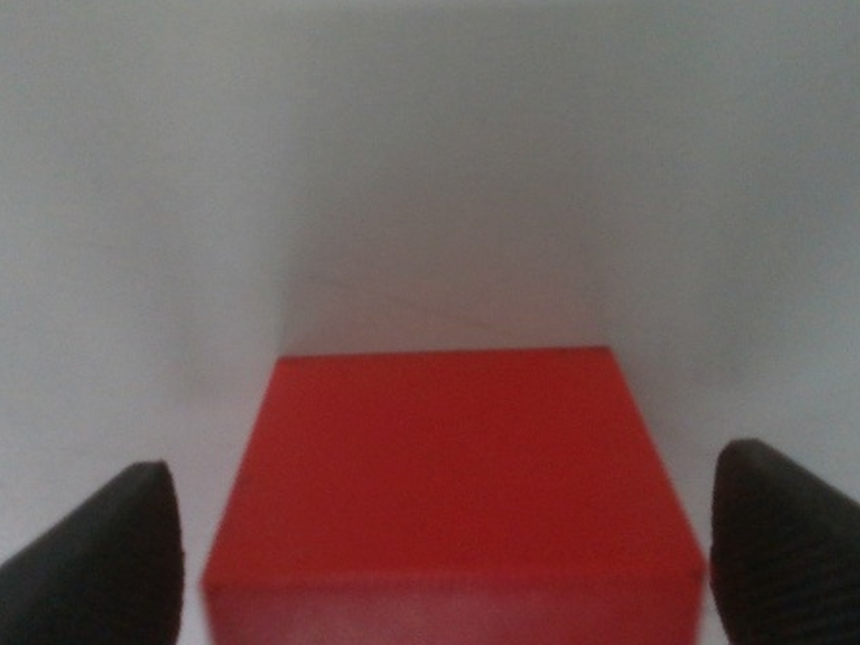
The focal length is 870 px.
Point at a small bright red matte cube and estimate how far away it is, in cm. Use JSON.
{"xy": [455, 516], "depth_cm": 10.9}
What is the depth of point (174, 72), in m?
0.122
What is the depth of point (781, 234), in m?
0.143
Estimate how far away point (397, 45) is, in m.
0.123
